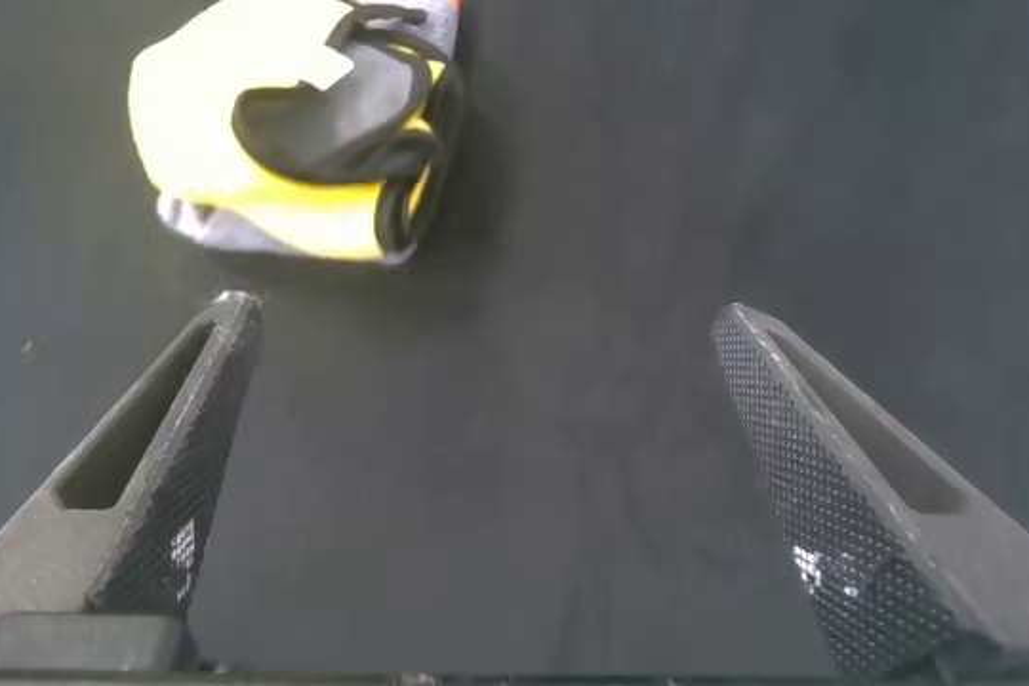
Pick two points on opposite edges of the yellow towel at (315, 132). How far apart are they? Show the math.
Actual span ≈ 17.7 cm
Edges: (132, 132), (458, 132)
Apparent span = 458 - 132 = 326 px
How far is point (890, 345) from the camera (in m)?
0.347
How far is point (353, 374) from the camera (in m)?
0.379
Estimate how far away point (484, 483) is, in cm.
35.3
